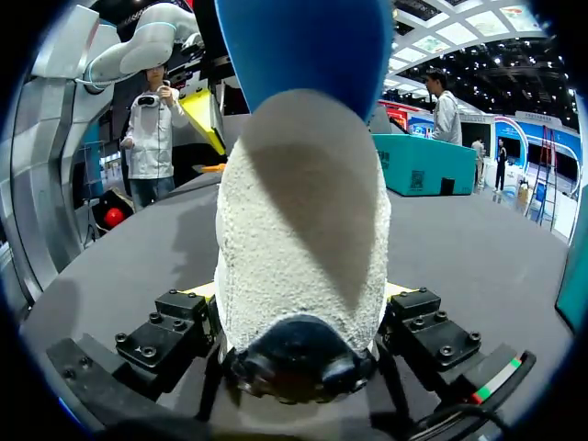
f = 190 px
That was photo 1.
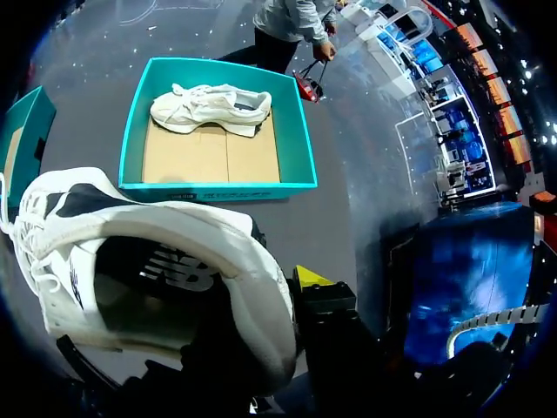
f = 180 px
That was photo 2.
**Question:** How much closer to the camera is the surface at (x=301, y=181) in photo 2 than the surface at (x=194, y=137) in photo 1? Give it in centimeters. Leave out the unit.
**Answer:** 189.2

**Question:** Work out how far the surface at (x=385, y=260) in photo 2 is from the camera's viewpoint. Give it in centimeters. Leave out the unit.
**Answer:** 201.1

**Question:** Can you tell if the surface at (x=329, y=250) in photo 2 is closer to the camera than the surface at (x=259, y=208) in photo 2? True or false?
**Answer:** false

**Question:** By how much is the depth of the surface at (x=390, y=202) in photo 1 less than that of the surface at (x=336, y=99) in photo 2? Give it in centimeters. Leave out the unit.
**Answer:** 181.2

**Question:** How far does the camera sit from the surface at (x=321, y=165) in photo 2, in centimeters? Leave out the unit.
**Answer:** 58.8

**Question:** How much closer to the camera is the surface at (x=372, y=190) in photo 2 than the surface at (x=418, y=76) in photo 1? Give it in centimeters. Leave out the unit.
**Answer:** 245.5

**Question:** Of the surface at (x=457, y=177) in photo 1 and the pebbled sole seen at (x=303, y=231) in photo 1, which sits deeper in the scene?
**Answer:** surface at (x=457, y=177) in photo 1

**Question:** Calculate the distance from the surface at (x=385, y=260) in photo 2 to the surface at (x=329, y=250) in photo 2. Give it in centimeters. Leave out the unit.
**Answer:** 198.5

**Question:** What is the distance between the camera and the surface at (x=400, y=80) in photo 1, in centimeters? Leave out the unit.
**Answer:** 492.2

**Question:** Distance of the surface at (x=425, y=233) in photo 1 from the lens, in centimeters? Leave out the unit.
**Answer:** 23.0

